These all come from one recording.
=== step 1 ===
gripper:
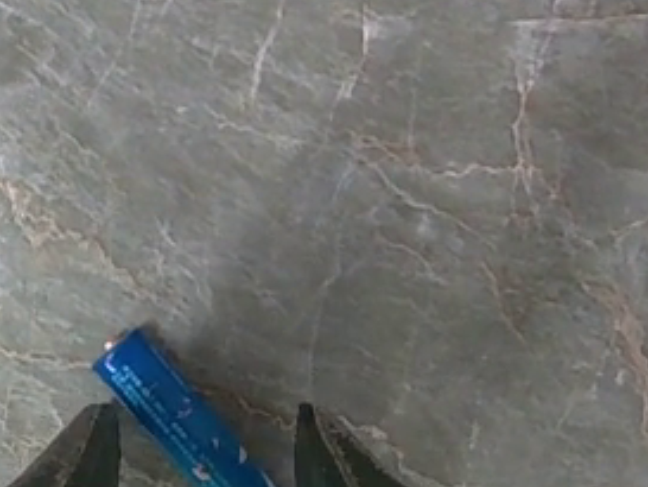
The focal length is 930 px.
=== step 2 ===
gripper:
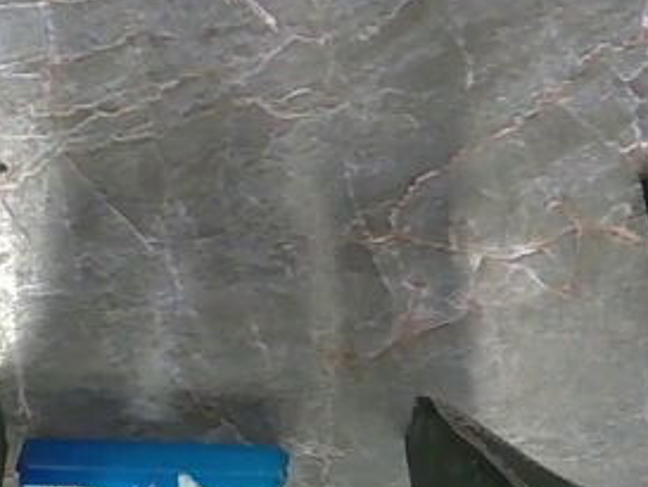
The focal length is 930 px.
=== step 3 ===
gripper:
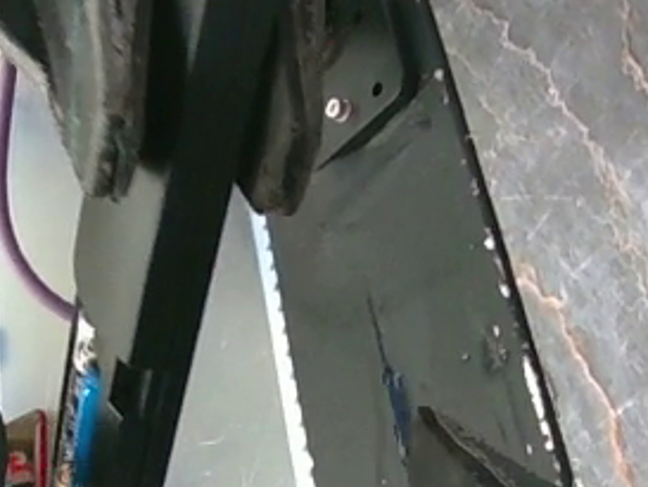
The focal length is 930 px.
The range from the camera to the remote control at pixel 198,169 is 4.2 inches.
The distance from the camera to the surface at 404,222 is 14.5 inches.
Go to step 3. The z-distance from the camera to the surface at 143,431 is 4.8 inches.
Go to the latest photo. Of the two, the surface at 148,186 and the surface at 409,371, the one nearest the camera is the surface at 148,186.
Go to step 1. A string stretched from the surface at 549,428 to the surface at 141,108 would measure 3.5 inches.
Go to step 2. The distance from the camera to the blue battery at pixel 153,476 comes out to 5.6 inches.
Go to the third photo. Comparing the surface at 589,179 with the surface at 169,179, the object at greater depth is the surface at 589,179.
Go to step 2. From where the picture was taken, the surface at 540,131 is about 5.9 inches away.
